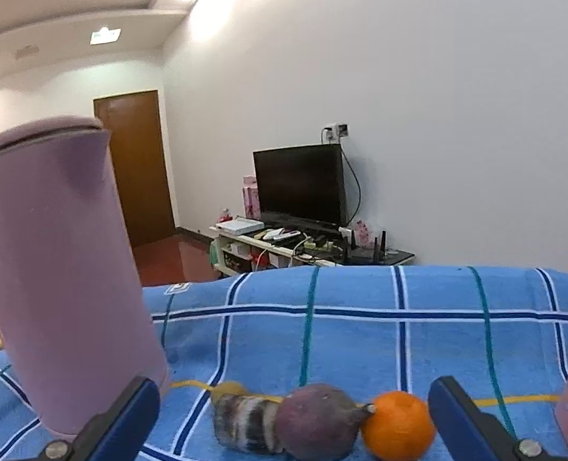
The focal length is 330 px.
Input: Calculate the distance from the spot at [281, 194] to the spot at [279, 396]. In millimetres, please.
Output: My estimate is 1870 mm.
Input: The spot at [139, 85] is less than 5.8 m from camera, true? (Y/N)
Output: Y
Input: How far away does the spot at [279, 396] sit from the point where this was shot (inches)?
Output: It's roughly 8.9 in from the lens.
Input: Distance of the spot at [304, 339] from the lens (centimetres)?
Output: It's about 25.5 cm away.
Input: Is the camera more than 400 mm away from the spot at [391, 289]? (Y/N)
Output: N
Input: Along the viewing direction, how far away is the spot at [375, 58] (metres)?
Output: I'd estimate 1.458 m.
